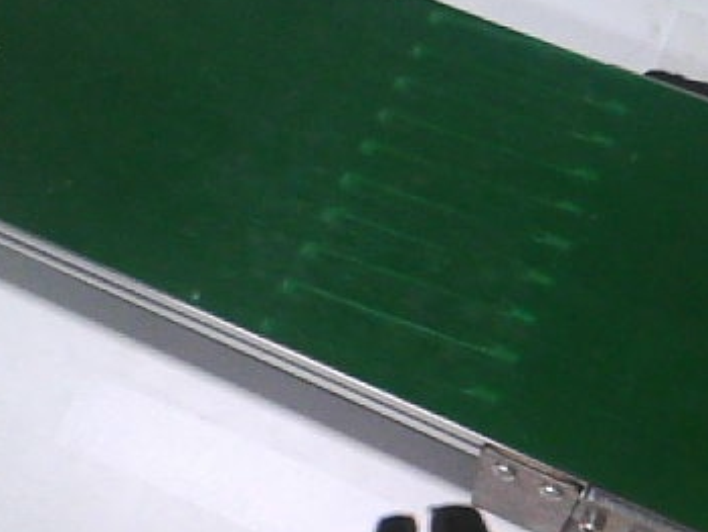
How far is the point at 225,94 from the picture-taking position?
1.190ft

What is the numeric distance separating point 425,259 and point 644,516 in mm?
107

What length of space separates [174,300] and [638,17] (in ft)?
0.85

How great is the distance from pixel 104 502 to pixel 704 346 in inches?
8.78

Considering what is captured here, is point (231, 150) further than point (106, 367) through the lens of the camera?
No

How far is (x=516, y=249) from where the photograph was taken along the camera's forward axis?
327mm

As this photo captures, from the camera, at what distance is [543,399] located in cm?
30.4

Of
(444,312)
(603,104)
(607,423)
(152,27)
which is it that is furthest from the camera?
(152,27)

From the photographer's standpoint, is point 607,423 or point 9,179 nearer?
point 607,423

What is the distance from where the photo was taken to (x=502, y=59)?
0.36 m

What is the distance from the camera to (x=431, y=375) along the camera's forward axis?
310mm

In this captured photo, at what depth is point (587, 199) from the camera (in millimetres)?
333

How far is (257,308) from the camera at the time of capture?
12.81 inches

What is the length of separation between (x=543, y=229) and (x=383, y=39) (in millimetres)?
95

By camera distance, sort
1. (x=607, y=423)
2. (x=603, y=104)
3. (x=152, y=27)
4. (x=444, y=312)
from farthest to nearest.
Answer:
(x=152, y=27)
(x=603, y=104)
(x=444, y=312)
(x=607, y=423)

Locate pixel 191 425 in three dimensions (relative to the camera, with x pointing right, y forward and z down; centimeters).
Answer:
(-6.2, 38.5, 6.2)

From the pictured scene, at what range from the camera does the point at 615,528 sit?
0.29 metres

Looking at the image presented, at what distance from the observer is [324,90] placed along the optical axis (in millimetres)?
360

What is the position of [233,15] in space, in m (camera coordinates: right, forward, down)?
(-0.044, 0.377, -0.092)

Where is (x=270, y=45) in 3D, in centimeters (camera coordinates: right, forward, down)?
(-3.0, 37.0, -8.0)

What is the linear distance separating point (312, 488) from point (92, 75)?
0.558ft

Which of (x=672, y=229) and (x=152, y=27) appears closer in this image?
(x=672, y=229)

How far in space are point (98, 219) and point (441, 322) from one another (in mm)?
122
